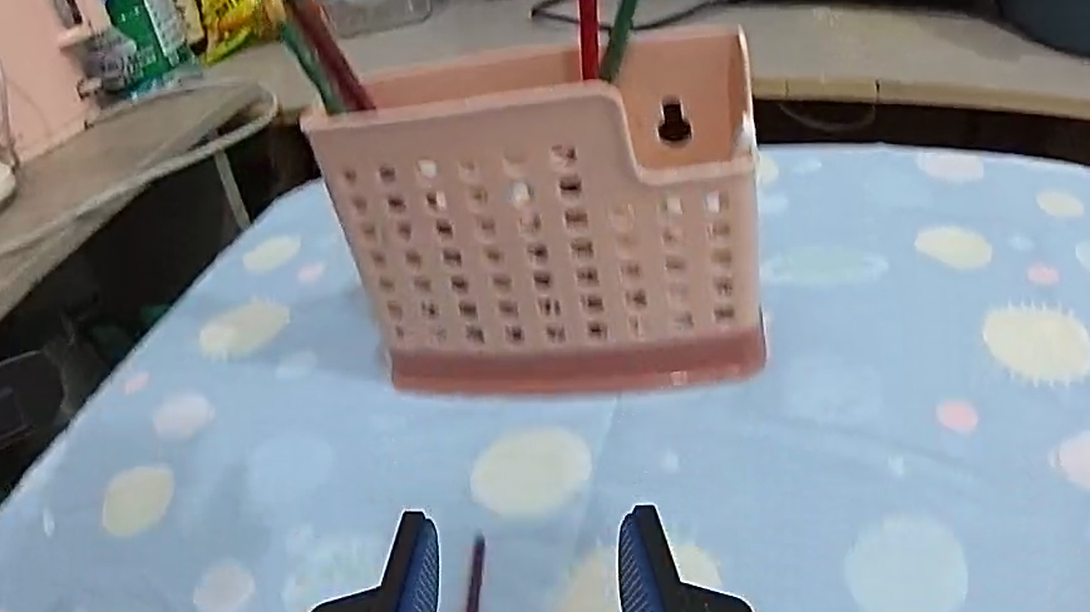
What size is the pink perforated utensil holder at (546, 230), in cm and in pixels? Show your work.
True span ≈ 17.9 cm
Edges: (348, 242), (755, 200)
Span in pixels = √((755 - 348)² + (242 - 200)²) = 409 px
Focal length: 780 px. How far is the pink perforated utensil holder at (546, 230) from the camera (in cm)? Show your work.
Distance from the camera = focal length × true span / span in pixels = 780 × 17.9 / 409 = 34.1 cm
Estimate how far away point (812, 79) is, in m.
0.55
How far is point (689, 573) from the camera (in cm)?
27.2
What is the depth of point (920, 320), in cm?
35.6
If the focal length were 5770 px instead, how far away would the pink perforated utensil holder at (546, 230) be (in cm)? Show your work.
Distance from the camera = focal length × true span / span in pixels = 5770 × 17.9 / 409 = 252.5 cm
